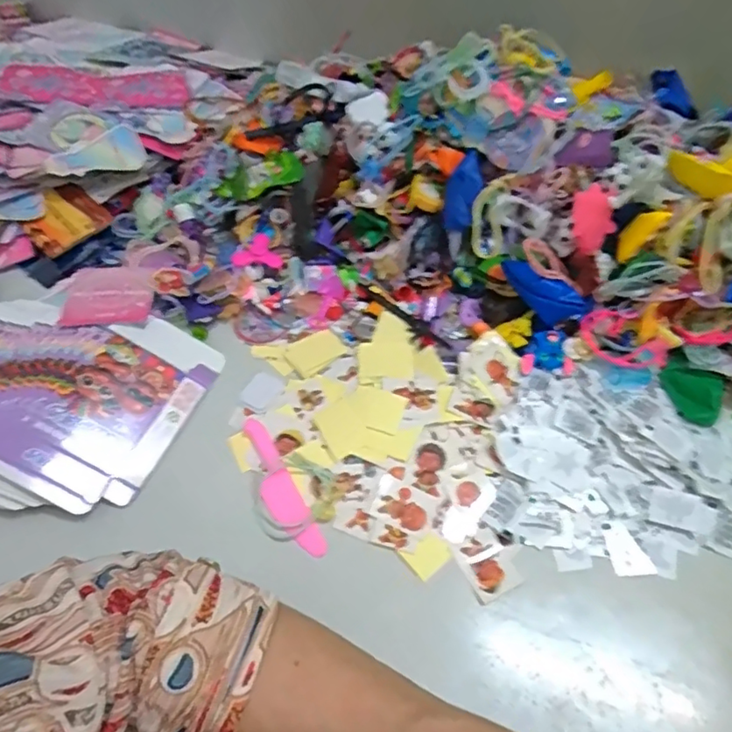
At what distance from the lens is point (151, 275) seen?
1.552 feet

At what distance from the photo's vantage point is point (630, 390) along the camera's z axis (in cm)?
41.3

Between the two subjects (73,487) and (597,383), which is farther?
(597,383)

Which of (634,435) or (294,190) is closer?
(634,435)

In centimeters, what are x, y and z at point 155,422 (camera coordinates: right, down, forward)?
(-14.9, 4.0, 40.7)

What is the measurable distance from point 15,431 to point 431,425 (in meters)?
0.274

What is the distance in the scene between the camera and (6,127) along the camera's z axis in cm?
52.2

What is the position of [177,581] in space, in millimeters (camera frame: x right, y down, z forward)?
(-80, 92, 244)

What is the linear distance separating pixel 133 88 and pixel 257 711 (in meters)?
0.558

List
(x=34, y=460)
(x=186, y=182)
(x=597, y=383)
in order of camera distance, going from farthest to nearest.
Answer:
(x=186, y=182), (x=597, y=383), (x=34, y=460)

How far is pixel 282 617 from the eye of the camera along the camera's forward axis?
249mm

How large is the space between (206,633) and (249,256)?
31.1 centimetres

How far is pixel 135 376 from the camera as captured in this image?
412 millimetres

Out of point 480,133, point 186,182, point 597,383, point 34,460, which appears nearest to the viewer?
point 34,460

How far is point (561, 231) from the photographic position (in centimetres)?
43.2

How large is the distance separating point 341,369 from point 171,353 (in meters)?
0.128

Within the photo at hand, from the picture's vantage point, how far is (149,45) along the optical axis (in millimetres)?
643

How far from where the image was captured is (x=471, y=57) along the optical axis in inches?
18.57

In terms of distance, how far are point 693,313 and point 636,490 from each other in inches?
5.78

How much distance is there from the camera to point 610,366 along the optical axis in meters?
0.426

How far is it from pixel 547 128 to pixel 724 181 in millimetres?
131

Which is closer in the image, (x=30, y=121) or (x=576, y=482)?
(x=576, y=482)

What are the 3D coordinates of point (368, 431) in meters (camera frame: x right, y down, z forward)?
(0.002, 0.045, 0.399)
